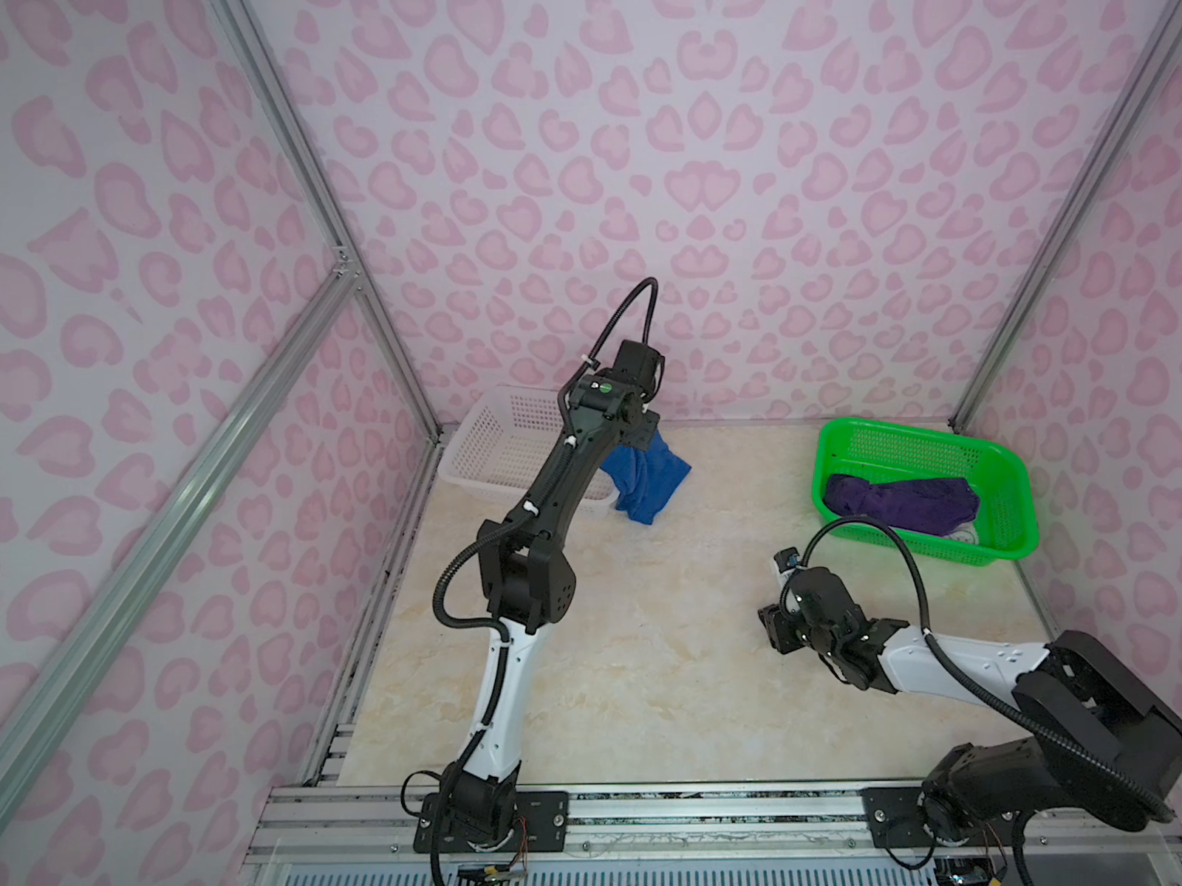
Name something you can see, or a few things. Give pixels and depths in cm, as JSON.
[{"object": "left diagonal aluminium strut", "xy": [331, 292], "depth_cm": 88.1}]
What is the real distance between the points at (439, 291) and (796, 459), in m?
0.777
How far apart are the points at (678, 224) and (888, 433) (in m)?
0.564
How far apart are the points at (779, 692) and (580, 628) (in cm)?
33.9
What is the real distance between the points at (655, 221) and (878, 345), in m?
0.511
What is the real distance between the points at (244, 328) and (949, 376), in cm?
124.7
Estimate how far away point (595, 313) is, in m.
1.056
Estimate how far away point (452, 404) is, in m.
1.220
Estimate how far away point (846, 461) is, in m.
1.151
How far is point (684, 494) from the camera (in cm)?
110.8
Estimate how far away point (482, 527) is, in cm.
60.2
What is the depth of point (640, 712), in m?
0.846
